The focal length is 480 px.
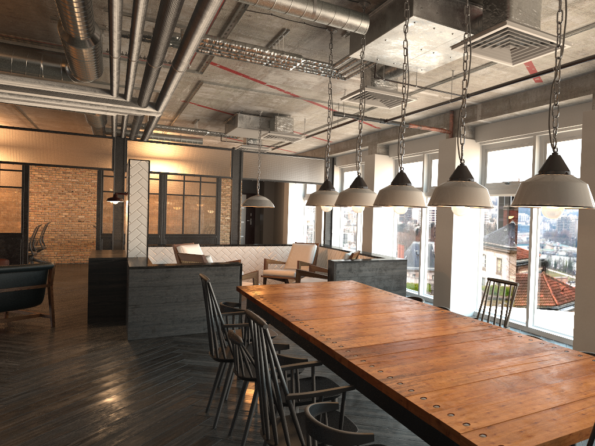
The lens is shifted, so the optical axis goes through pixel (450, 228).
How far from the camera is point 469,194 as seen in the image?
96.7 inches

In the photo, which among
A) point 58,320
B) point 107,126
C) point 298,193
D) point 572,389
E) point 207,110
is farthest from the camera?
point 298,193

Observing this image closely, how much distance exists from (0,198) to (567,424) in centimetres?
1098

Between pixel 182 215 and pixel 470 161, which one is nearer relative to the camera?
pixel 470 161

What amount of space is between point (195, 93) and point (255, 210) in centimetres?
1101

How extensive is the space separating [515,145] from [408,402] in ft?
17.8

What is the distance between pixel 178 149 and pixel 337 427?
342 inches

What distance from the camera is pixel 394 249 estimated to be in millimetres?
9729

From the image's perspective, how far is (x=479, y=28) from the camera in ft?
11.8

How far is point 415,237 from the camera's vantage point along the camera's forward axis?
907 cm

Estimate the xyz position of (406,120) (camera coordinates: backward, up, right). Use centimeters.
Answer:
(-816, 181, -76)

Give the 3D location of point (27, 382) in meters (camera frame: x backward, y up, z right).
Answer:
(-4.02, -1.29, -3.52)

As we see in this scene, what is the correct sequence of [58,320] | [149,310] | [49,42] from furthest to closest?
1. [58,320]
2. [149,310]
3. [49,42]

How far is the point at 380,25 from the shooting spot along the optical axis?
12.2ft

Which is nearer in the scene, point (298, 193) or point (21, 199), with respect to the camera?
point (21, 199)

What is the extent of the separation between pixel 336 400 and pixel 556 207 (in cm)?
172

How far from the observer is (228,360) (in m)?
3.33

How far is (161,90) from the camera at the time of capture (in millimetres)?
5160

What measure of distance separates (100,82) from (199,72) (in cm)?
170

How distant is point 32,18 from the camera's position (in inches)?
166

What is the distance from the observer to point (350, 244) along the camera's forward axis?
1154 cm

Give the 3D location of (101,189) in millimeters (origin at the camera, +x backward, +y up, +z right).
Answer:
(-9438, 748, -6813)

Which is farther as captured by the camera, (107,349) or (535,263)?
(535,263)
